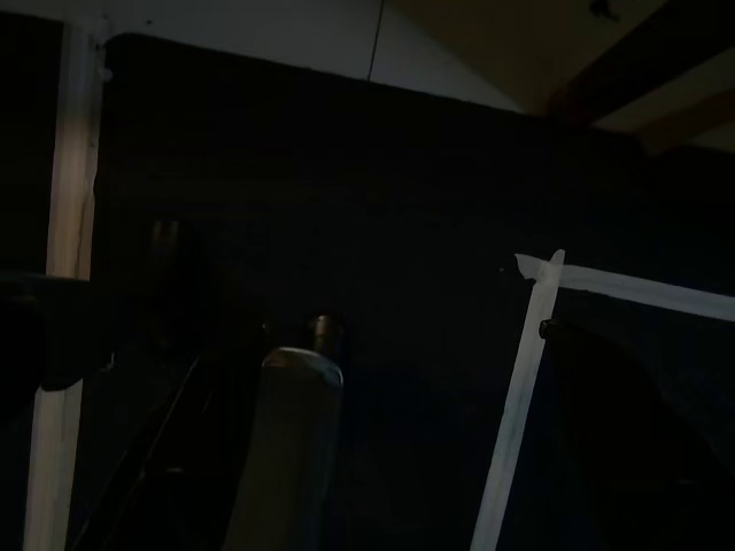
The depth of the spot at [555, 208] is 63.9 cm.
In camera coordinates, the spot at [507, 393] has a depth of 65.2 cm.
The camera is separated from the spot at [322, 160] by 63.4 cm.
Looking through the camera, the spot at [223, 117] is about 62.8 cm away.
The distance of the spot at [223, 117] from the spot at [172, 43] is about 12.1 cm.
The camera is separated from the spot at [585, 299] by 64.3 cm.
The vector from the spot at [322, 160] to the spot at [507, 393] has a length of 41.6 cm.
The camera sees the spot at [668, 266] at a depth of 64.3 cm.
